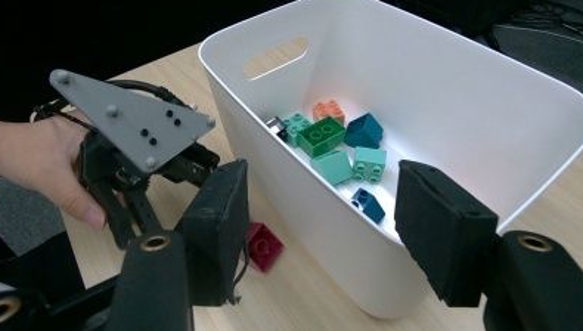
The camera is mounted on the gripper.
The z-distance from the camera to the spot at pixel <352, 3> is 32.3 centimetres.
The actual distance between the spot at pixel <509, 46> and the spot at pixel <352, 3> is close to 171.5 centimetres.
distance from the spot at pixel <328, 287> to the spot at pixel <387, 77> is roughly 22.0 centimetres
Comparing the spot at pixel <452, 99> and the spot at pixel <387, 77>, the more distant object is the spot at pixel <387, 77>.
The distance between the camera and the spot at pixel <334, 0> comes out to 32.6 centimetres.
